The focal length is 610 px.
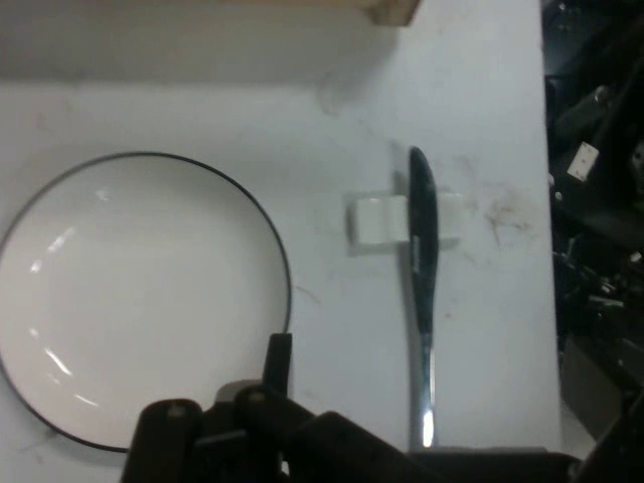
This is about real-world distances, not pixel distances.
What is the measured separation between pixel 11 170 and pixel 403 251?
0.268 metres

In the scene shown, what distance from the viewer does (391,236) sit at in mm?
399

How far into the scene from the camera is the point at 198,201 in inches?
16.03

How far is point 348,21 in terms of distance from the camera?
0.433 meters

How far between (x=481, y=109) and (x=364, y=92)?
3.27 inches

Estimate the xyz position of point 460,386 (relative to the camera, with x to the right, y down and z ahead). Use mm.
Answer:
(92, 98, 410)

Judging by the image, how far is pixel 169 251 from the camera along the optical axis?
1.330 ft

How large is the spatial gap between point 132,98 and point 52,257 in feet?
0.391

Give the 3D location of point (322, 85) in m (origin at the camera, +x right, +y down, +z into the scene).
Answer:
(0.000, -0.109, 0.427)

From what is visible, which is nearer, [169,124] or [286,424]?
[286,424]

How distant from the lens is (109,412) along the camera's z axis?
0.390 metres

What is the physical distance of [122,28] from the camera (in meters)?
0.424

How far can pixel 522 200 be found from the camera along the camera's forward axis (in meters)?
0.424

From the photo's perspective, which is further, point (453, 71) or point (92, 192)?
point (453, 71)

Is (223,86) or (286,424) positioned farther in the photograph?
(223,86)

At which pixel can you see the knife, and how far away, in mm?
[423, 292], 398 mm

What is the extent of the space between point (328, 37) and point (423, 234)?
0.156 meters

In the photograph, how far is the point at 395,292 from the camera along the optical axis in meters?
0.414
